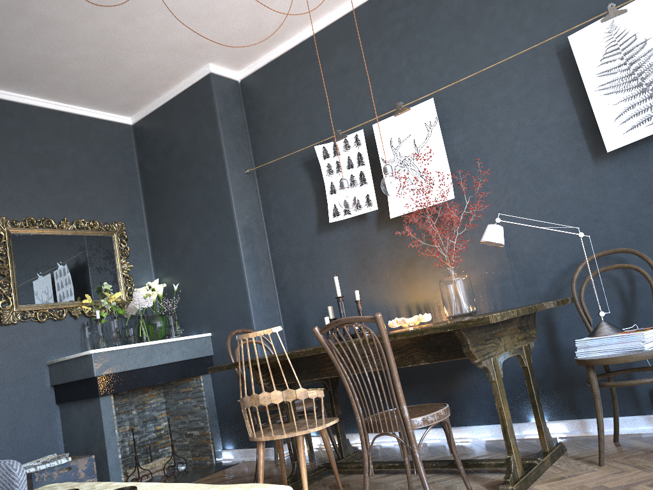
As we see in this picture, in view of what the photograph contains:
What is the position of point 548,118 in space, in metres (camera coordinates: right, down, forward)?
(1.23, -0.75, 3.13)

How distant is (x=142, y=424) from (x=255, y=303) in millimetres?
1344

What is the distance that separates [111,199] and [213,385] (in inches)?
69.7

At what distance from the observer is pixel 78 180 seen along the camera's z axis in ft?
14.9

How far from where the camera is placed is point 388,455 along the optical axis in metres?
3.42

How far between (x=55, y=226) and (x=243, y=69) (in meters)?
1.91

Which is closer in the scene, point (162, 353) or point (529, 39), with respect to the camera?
point (529, 39)

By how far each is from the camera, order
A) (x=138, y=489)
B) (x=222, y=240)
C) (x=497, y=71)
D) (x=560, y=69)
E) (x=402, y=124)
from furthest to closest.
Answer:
1. (x=222, y=240)
2. (x=402, y=124)
3. (x=497, y=71)
4. (x=560, y=69)
5. (x=138, y=489)

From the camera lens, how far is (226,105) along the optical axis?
4.47 m

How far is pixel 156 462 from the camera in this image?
4078 mm

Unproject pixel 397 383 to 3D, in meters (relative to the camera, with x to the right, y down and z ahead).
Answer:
(0.26, 0.48, 2.09)

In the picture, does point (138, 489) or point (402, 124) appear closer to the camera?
point (138, 489)

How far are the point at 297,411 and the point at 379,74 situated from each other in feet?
7.64

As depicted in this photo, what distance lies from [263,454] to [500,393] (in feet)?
3.61

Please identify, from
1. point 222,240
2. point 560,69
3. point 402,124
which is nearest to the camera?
point 560,69

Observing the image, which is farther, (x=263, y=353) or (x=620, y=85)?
(x=263, y=353)

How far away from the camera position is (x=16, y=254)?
4007 mm

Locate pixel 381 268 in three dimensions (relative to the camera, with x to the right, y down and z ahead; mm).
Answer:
(367, 100, 3805)

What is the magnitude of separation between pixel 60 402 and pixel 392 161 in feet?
9.24

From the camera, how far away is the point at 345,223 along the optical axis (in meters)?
3.99

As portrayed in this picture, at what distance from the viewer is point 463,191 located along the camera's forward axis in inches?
123

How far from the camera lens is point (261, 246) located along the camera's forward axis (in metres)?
4.38

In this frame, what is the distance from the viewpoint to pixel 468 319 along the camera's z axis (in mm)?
2094
